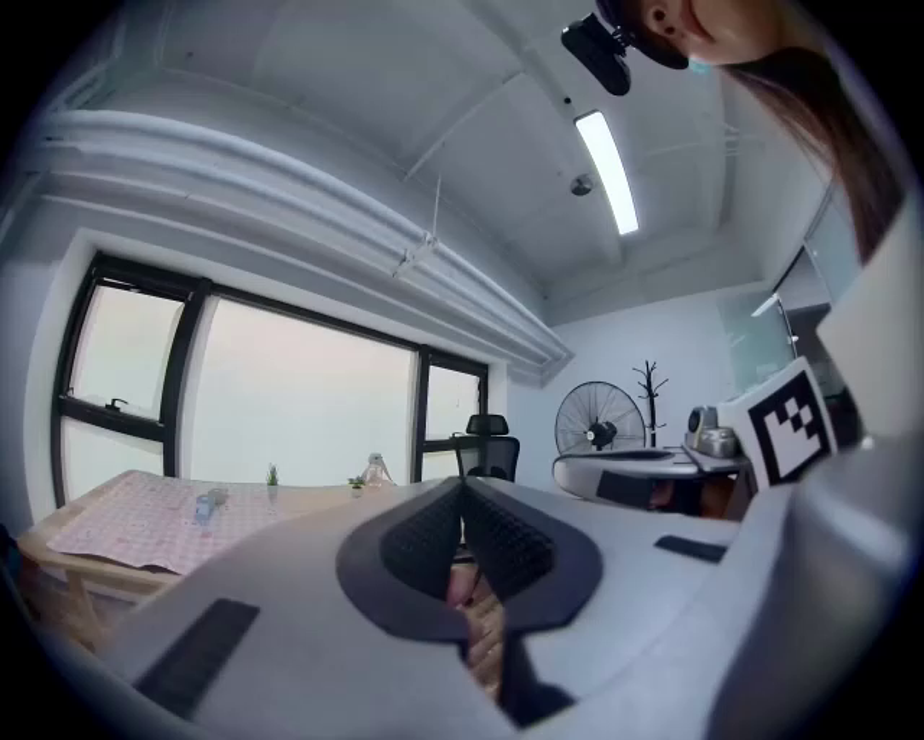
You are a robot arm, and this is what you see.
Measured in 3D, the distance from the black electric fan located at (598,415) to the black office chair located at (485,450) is 921 millimeters.
